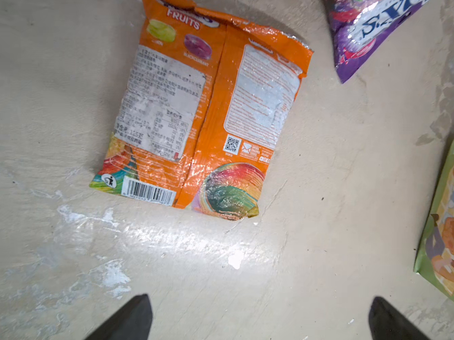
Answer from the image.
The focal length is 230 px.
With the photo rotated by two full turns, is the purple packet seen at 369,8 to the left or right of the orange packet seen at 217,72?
right

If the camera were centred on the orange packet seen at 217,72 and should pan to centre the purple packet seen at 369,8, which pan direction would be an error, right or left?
left

